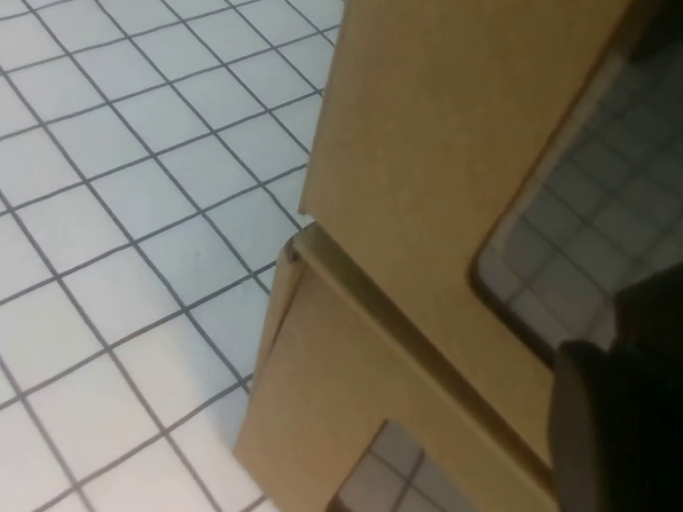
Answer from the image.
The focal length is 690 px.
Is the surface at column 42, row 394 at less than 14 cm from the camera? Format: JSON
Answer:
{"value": false}
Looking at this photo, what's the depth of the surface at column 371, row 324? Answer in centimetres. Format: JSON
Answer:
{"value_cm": 18.5}
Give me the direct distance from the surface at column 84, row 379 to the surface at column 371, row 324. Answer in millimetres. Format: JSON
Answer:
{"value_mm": 192}
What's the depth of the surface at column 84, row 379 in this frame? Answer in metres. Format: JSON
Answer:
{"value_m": 0.323}
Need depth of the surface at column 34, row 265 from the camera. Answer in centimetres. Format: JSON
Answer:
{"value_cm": 35.6}
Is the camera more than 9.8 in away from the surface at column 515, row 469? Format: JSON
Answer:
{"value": false}
